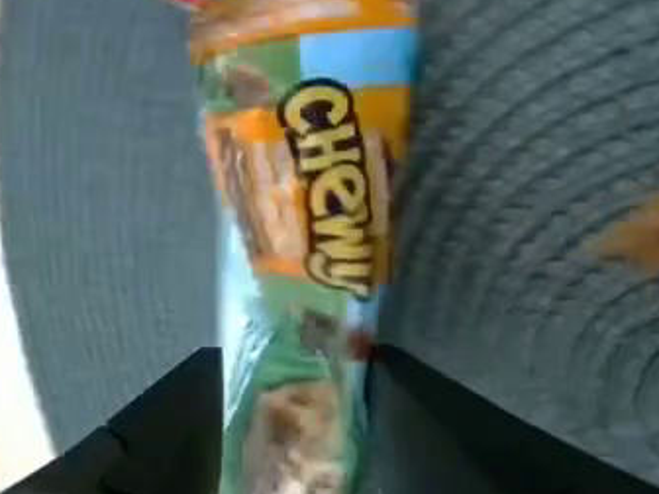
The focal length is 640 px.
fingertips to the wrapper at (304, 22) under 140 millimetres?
yes
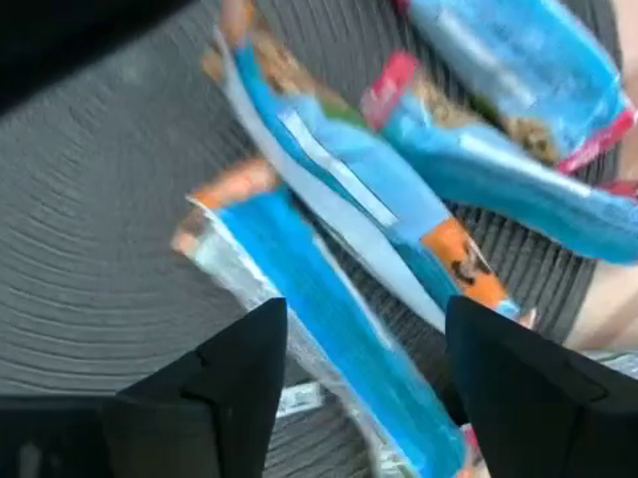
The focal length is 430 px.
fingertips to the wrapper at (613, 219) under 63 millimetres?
no
